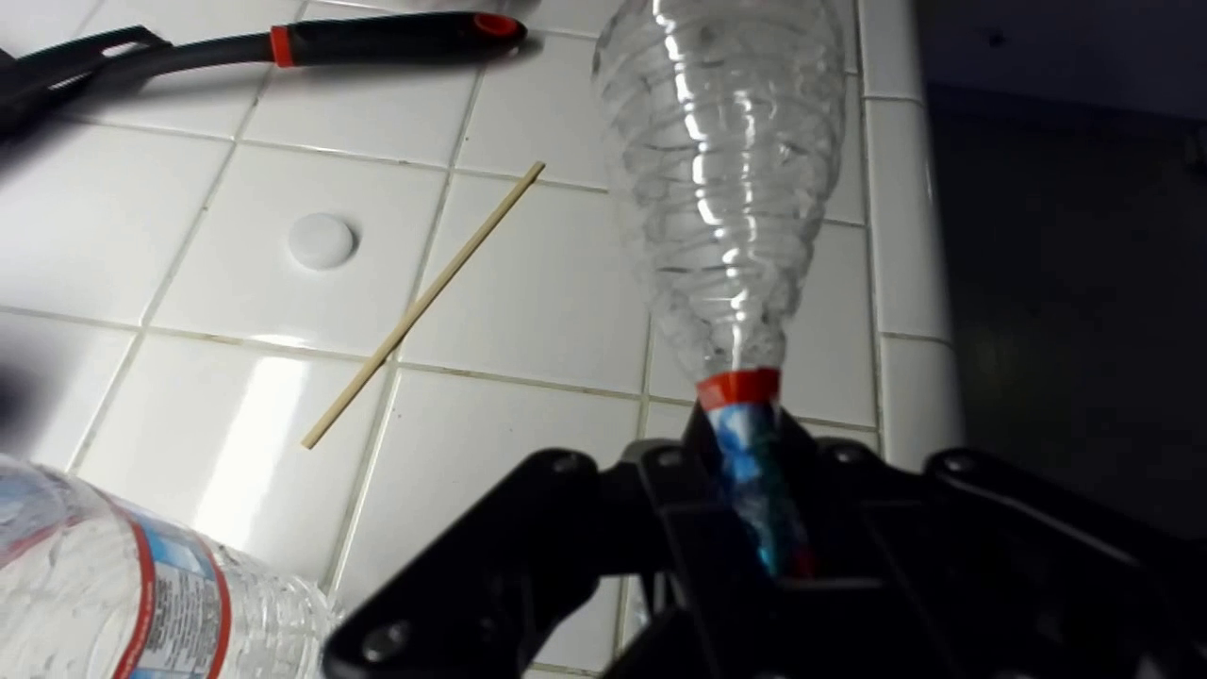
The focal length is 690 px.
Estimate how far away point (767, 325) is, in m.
0.14
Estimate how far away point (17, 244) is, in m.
0.34
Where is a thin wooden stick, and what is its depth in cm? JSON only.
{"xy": [423, 304], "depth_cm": 32.9}
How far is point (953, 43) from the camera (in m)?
1.41
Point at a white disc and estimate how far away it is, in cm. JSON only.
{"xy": [322, 243], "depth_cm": 34.3}
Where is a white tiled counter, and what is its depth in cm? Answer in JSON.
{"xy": [519, 310], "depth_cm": 33.0}
